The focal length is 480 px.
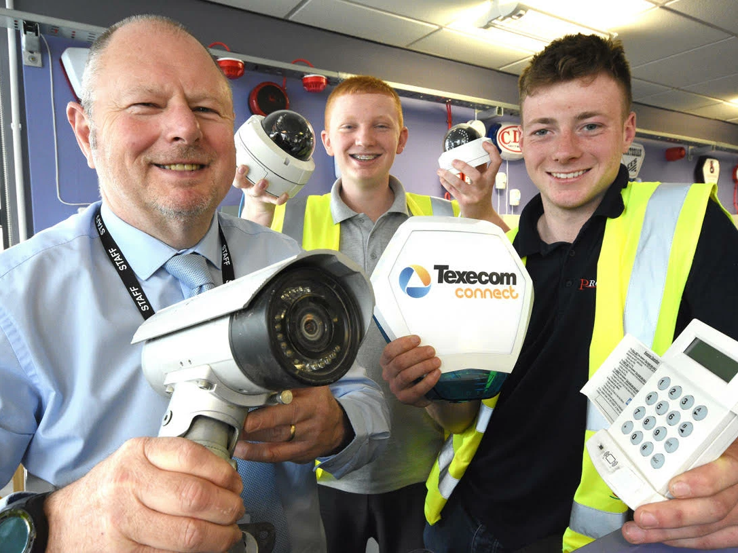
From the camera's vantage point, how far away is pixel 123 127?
1.02 m

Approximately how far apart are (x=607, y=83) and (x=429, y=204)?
0.93m

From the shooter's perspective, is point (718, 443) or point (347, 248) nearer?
point (718, 443)

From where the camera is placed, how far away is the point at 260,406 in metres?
0.84

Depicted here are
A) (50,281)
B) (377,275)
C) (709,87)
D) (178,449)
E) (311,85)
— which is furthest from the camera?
(709,87)

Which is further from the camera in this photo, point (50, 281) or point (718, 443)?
point (50, 281)

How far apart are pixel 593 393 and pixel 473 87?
15.0 ft

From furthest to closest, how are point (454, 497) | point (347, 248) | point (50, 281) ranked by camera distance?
point (347, 248)
point (454, 497)
point (50, 281)

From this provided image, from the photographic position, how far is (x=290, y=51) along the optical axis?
3.86 meters

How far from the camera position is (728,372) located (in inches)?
29.5

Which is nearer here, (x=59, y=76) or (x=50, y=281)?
(x=50, y=281)

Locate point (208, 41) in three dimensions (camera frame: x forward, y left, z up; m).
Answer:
(3.46, 1.14, 1.68)

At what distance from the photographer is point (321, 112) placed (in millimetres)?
3968

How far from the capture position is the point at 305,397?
94 cm

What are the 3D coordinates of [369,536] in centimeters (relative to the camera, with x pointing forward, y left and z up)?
(177, 0, -95)

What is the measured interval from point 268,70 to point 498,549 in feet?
11.3

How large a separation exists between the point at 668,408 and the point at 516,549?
701 mm

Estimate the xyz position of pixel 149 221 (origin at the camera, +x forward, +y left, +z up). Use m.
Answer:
(1.10, 0.49, 0.12)

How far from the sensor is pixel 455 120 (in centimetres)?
481

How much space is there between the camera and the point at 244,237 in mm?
1321

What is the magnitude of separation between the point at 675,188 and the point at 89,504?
1.53m

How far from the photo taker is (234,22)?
360cm

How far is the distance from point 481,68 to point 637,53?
150 centimetres
